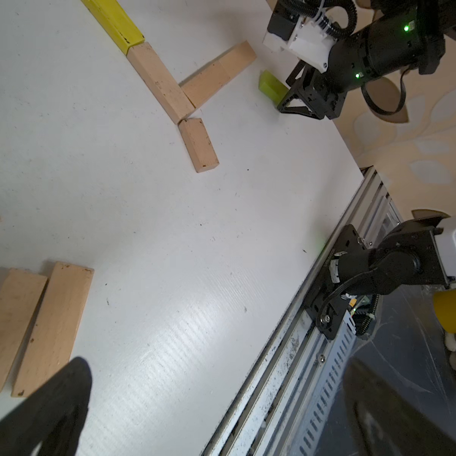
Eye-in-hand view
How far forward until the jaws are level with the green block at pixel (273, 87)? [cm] That'd be 40.3 cm.
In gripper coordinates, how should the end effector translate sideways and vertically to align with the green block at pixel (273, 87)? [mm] The gripper should go 92 mm right and 90 mm up.
